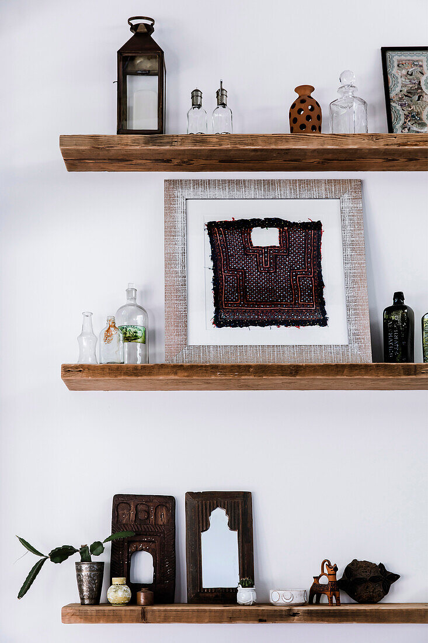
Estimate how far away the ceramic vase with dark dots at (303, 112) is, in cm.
191.9
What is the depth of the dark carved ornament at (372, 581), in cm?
173.3
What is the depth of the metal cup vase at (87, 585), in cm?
168.4
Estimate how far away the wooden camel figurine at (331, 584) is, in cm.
173.2
